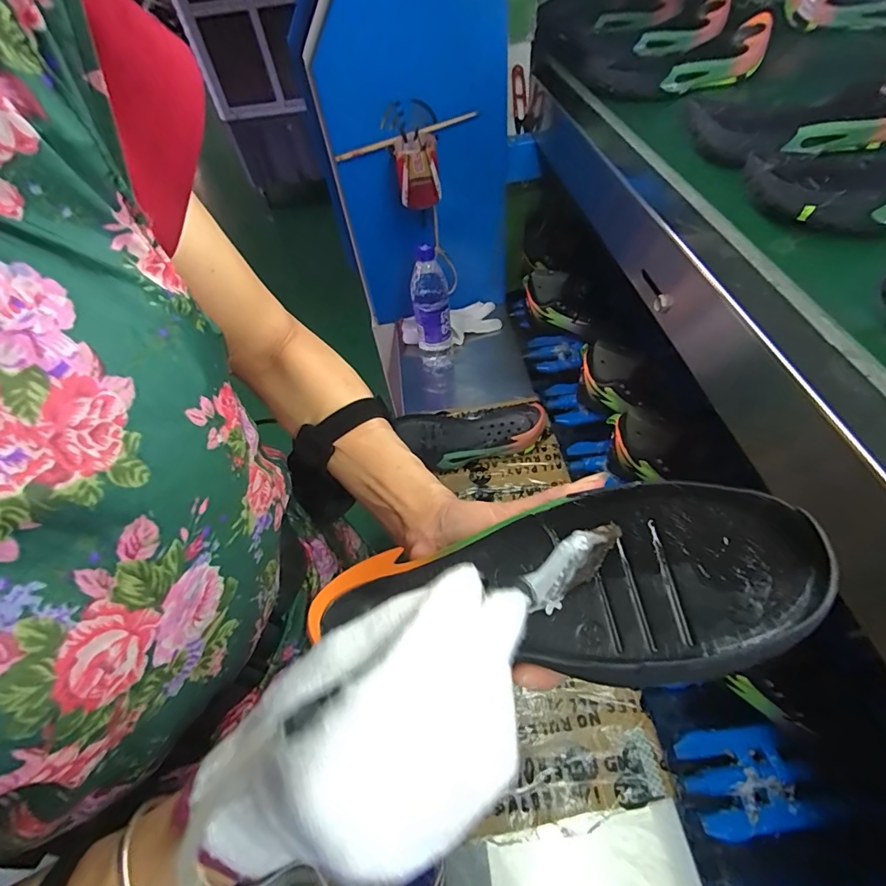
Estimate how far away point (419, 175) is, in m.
0.708
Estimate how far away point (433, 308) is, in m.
0.790
